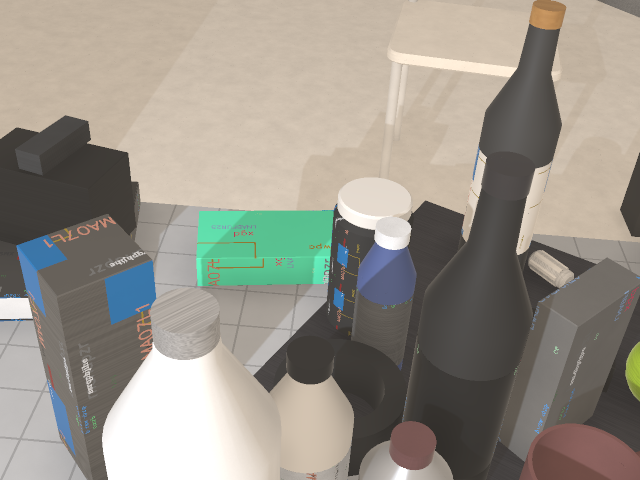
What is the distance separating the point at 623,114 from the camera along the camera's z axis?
2.773 meters

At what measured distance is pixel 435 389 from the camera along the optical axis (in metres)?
0.553

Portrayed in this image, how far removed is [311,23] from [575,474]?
2941 mm

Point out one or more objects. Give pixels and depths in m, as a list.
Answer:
- box (569,353): 0.582 m

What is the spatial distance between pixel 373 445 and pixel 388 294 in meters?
0.126

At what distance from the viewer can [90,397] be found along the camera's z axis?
1.844 ft

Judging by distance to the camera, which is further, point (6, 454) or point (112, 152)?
point (112, 152)

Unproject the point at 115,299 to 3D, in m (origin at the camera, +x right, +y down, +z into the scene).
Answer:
(-0.140, 0.041, 0.530)

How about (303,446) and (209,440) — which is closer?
(209,440)

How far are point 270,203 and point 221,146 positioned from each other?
0.352 meters

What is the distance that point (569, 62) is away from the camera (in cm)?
312.4

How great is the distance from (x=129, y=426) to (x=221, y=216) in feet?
1.720

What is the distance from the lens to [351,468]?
2.097 ft

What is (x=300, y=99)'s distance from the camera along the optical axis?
8.974 ft

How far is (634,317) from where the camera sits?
0.825m

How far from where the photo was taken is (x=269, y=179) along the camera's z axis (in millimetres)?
2304

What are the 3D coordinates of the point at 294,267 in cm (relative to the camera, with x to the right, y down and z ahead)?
(-2.7, 2.9, 82.5)
